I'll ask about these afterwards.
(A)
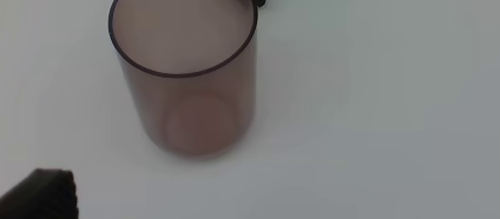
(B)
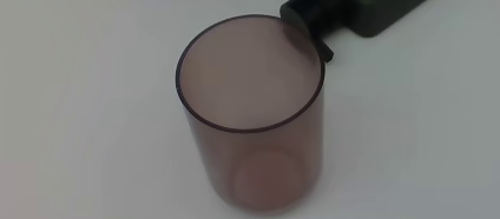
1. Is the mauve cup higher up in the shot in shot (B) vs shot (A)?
no
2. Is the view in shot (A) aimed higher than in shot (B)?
no
